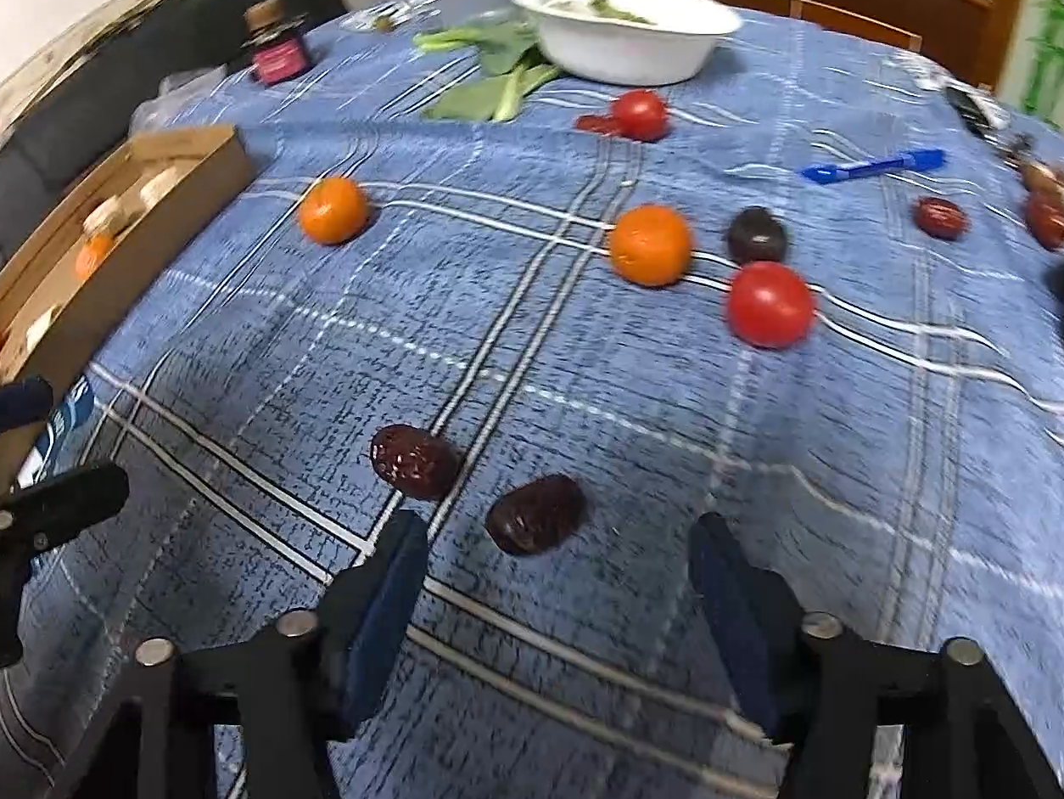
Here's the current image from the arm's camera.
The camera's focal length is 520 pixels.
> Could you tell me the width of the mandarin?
Around 1.2 inches
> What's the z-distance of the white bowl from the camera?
Around 9.6 inches
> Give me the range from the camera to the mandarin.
Around 7.0 inches
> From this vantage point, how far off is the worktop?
Around 5.3 inches
